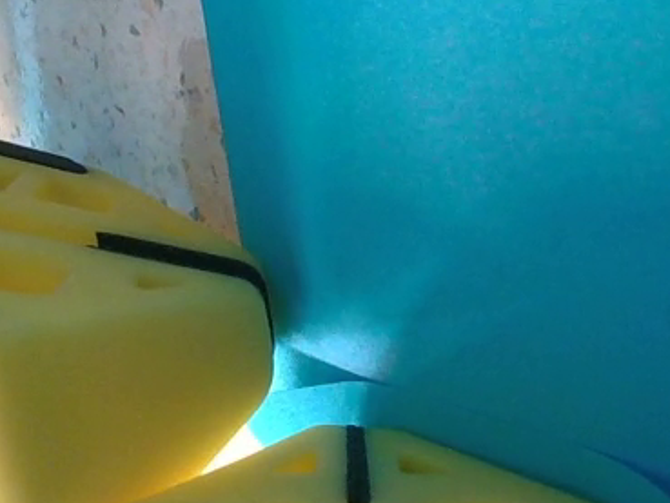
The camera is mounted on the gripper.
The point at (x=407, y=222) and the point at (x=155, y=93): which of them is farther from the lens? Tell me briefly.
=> It's the point at (x=155, y=93).
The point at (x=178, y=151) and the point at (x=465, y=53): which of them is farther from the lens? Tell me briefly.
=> It's the point at (x=178, y=151).
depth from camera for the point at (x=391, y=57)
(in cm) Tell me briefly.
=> I'd say 7.3 centimetres.
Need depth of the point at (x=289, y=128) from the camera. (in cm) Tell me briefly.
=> It's 8.8 centimetres away.
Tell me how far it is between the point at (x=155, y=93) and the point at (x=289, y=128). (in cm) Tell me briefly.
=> ~3.1 centimetres
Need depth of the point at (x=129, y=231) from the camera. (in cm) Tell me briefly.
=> 9.0 centimetres, roughly.
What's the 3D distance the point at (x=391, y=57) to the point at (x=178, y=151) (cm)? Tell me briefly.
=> Best guess: 4.6 centimetres.
